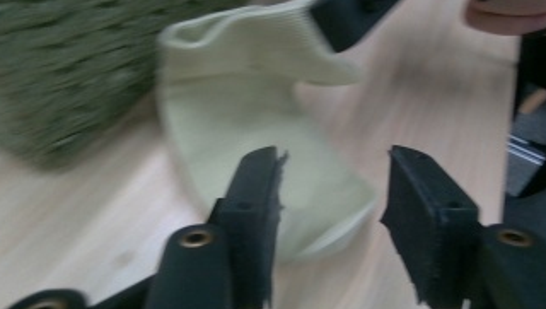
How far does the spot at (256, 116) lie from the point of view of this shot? 19.7 cm, roughly.
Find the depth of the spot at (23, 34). It's about 12.7 cm away.
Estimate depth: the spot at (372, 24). Depth: 14.1 cm.
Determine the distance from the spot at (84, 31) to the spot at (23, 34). Around 2.6 cm.
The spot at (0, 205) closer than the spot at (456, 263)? no
